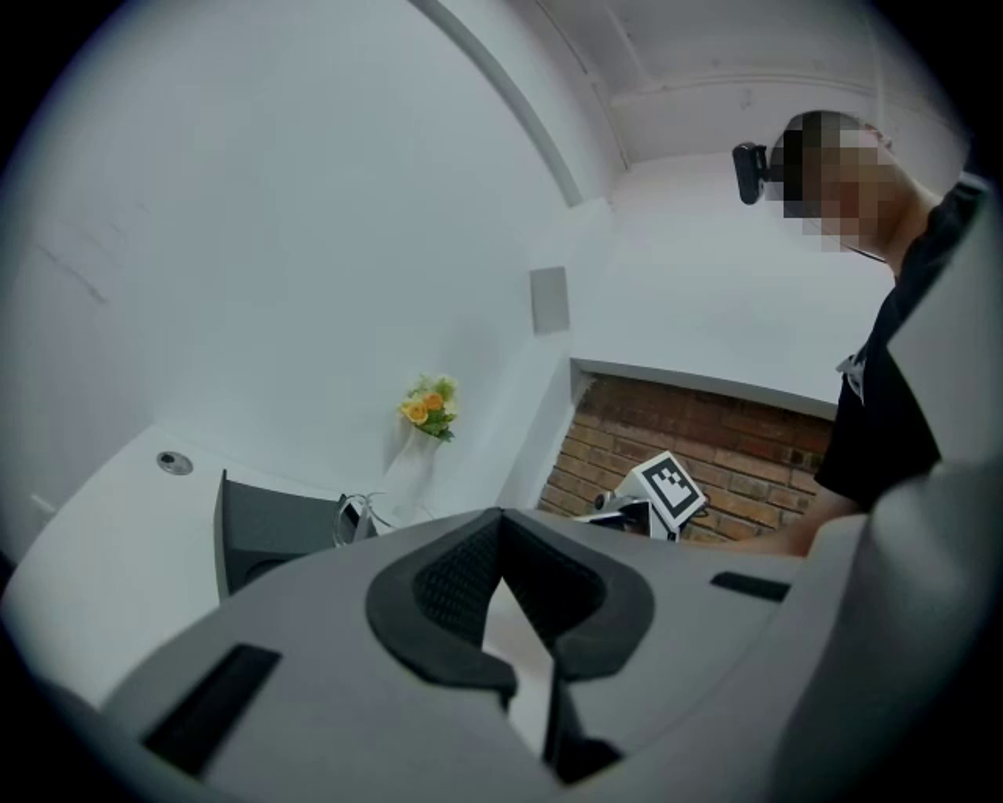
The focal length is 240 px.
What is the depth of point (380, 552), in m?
0.065
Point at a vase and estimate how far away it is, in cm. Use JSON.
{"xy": [409, 475], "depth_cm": 48.2}
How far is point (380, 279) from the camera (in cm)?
45.4
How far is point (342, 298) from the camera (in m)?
0.410
